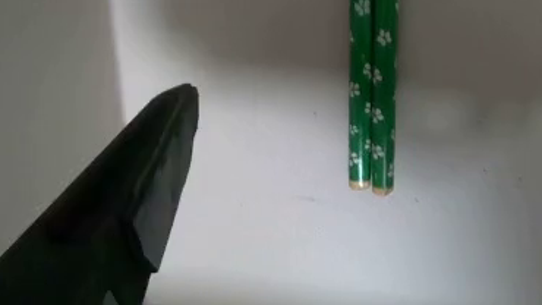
Query: Estimate the camera's range to the chopsticks. Give it in centimeters. Answer "skip" if you can't see it.
Result: 15.8 cm.
Query: Give the depth of the spot at (403, 84) relative to the camera. Give it in centimeters.
Result: Maybe 16.4 cm.
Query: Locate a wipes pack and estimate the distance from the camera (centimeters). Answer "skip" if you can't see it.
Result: skip
Query: Distance from the spot at (462, 226) to the spot at (400, 43), in centimeters?
Result: ~7.4 cm
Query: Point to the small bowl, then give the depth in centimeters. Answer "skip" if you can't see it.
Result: skip
